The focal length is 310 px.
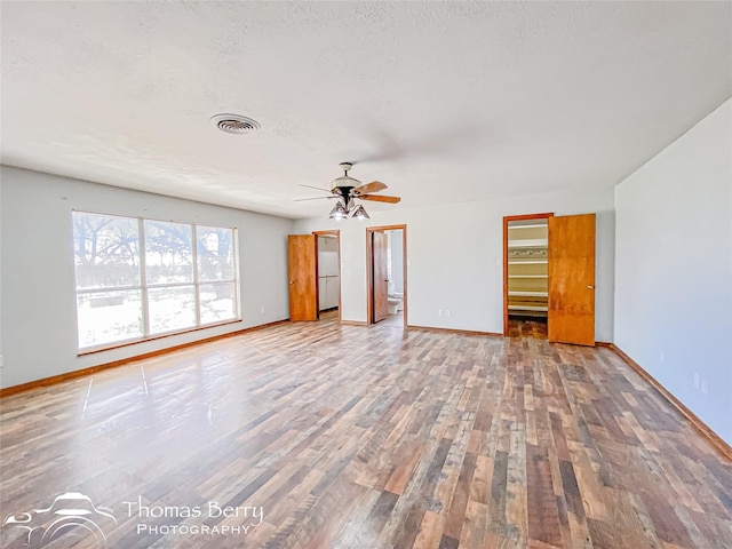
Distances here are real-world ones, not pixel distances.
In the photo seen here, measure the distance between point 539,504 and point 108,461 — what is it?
283 centimetres

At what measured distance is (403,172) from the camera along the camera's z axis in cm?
366

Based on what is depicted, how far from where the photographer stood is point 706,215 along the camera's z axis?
237 cm

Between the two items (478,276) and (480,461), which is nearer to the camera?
(480,461)

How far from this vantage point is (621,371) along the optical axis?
3.68 meters

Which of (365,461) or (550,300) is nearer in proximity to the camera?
(365,461)

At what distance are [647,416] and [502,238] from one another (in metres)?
3.26

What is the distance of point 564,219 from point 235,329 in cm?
610

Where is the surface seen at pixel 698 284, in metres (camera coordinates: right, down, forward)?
(2.66, 0.08, 2.46)

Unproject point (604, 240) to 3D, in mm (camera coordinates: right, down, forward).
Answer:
(3612, -511, 4664)

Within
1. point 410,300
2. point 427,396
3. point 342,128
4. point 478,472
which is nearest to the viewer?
point 478,472

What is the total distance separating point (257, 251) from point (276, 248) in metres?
0.55

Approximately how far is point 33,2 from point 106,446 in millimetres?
2744

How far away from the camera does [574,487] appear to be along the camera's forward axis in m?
1.83

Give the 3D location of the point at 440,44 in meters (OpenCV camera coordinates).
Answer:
(0.37, -1.14, 1.52)

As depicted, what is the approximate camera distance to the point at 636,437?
7.63ft

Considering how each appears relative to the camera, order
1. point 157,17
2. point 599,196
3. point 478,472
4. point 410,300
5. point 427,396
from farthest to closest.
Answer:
point 410,300 > point 599,196 > point 427,396 > point 478,472 > point 157,17

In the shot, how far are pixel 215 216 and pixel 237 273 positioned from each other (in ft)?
3.84

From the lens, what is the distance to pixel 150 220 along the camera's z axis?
4723 mm

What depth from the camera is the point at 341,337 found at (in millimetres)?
5598

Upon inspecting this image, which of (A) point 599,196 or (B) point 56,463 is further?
(A) point 599,196

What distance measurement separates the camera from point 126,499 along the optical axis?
1.82 m

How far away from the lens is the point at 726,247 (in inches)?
84.0
